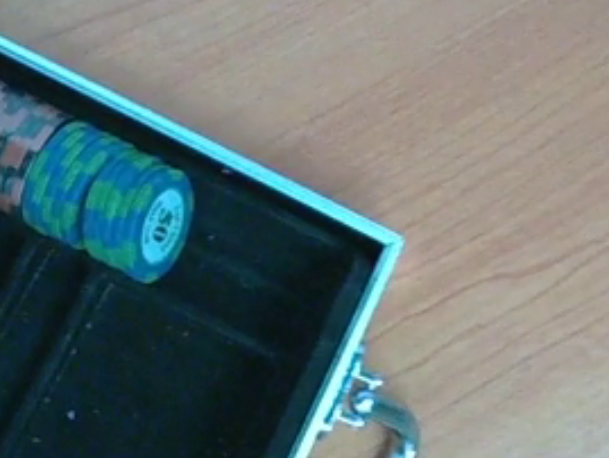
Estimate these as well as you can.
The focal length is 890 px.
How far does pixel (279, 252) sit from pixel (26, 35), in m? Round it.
Just about 0.13 m.

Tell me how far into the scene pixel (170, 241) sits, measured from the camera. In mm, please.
The depth is 314 mm.

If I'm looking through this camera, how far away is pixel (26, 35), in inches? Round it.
It's roughly 13 in from the lens.

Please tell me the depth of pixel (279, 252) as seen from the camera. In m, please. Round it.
It's about 0.32 m away.

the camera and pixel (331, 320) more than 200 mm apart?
Yes.

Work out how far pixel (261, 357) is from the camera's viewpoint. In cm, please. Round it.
Depth: 31 cm.

